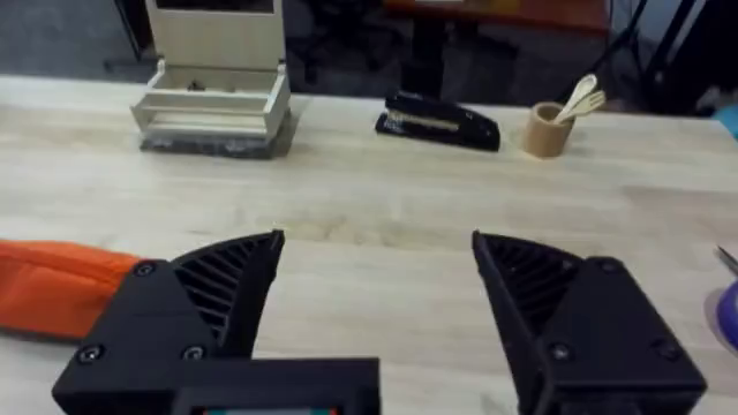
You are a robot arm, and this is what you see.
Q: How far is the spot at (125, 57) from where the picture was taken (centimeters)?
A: approximately 252.7 centimeters
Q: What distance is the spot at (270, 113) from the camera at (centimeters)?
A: approximately 54.9 centimeters
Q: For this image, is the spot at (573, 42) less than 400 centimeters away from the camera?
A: yep
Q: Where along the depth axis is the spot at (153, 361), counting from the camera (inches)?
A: approximately 4.1 inches
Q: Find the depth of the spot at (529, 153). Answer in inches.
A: approximately 24.2 inches
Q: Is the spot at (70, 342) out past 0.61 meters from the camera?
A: nope
